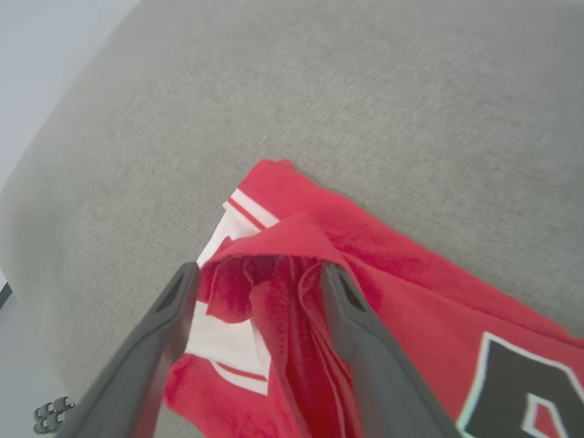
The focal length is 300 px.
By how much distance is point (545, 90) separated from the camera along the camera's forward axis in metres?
0.192

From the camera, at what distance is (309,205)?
0.182 metres

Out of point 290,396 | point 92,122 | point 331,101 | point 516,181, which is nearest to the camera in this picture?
point 290,396

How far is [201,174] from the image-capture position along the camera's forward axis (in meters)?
0.243

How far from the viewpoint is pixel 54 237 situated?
0.943ft

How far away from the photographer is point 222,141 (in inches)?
9.77

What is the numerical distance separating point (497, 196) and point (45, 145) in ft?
1.528

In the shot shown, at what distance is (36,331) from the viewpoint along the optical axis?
0.265 metres

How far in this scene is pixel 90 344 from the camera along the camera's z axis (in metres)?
0.235

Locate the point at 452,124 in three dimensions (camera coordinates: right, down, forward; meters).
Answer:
(0.099, -0.059, 0.198)

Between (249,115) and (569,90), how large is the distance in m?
0.208

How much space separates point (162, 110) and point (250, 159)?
12.9 centimetres

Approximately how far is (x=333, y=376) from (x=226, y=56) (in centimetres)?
28.9

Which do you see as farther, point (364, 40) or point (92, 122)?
point (92, 122)

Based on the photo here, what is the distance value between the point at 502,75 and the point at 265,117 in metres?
0.160

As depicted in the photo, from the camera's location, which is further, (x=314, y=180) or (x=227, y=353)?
(x=314, y=180)

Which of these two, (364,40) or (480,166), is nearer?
(480,166)

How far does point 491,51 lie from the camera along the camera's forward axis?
21.2 cm

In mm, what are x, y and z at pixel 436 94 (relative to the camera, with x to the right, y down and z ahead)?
(95, -82, 209)

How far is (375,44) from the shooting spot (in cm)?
24.1

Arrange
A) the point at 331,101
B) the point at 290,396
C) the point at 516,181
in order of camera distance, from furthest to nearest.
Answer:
the point at 331,101 → the point at 516,181 → the point at 290,396

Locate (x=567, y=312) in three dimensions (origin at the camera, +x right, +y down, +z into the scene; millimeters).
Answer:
(127, 43, 149)
